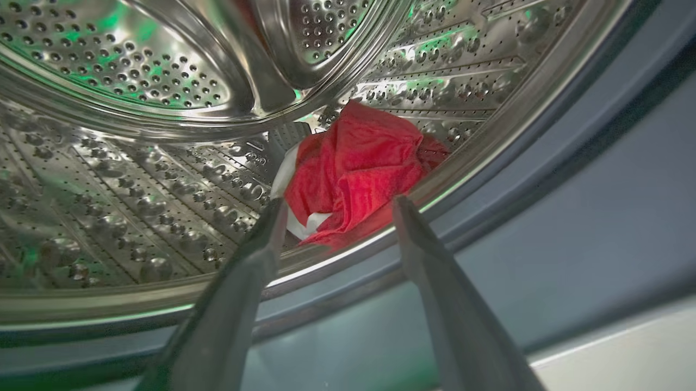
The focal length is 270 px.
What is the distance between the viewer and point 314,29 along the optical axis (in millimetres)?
355

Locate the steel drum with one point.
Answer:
(135, 81)

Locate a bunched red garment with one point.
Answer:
(353, 162)
